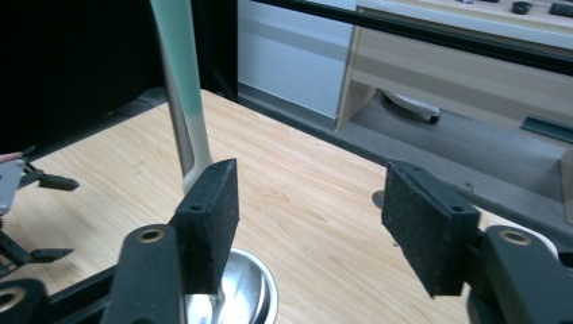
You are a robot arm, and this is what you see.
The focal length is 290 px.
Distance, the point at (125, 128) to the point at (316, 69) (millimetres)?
1129 millimetres

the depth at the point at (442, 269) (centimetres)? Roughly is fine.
7 centimetres

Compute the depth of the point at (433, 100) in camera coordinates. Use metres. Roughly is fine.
1.33 metres

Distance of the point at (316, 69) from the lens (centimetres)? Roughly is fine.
153 centimetres

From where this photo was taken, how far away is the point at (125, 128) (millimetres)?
601 millimetres

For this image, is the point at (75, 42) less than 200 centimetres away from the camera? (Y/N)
Y

